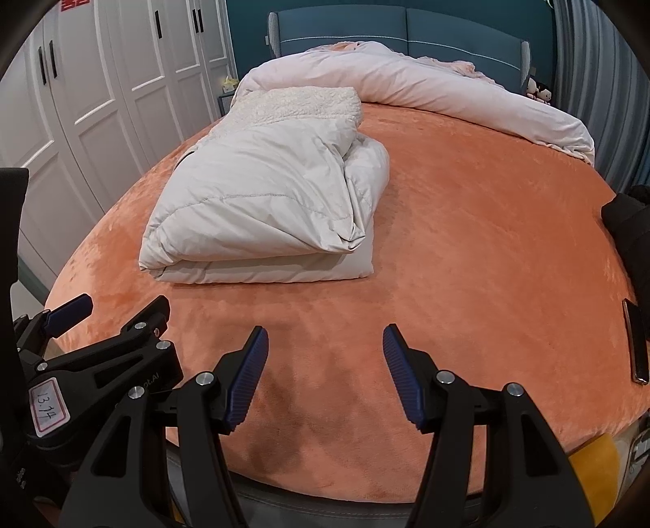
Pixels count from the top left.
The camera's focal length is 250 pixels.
> Is the spot at column 308, row 410 at less than 80 mm from the camera? Return a boolean.
False
> What's the camera depth reading for the pinkish duvet near column 426, row 85 in millimetres?
655
> Estimate the true distance between the coat near column 264, row 203 and the spot at column 279, row 134. Answer in millimetres.
98
> Would you say the spot at column 178, row 246 is behind the spot at column 406, row 255, depth-wise, from the camera's view? Return a boolean.
False
